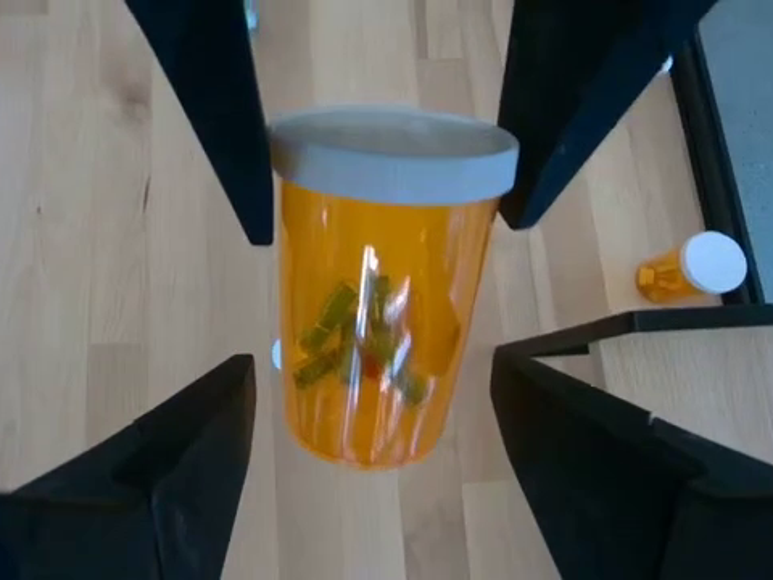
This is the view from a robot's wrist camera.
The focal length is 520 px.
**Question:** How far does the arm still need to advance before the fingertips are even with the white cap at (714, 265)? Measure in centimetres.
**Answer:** Approximately 26cm

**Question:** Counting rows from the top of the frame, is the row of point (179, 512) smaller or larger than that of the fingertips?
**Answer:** Larger

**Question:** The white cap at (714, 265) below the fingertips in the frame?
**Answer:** No

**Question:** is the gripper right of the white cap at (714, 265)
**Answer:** No

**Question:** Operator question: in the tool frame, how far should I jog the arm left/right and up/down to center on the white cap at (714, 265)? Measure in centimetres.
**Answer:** 26cm right, then 6cm down

